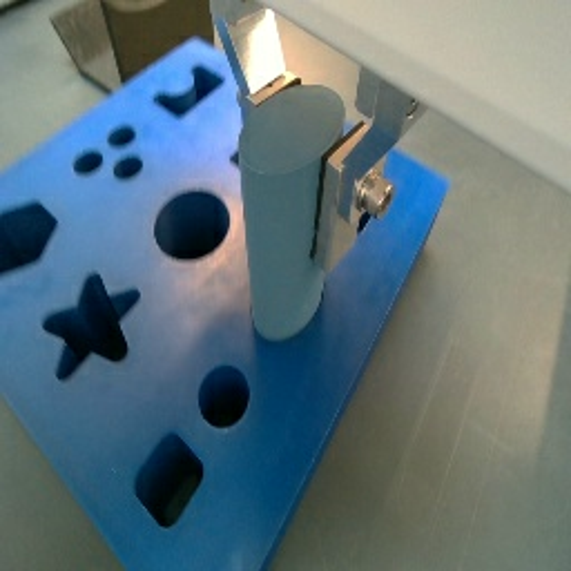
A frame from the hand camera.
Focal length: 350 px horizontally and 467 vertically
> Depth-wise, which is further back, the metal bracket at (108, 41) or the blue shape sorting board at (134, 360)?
metal bracket
